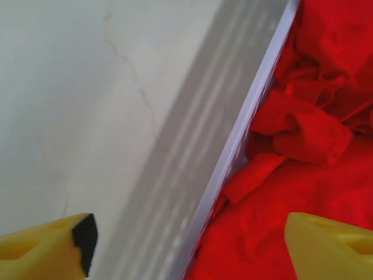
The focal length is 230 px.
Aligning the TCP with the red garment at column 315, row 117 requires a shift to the right.
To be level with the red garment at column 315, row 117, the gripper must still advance 0.052 m.
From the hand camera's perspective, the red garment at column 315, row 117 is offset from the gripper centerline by 0.028 m up.
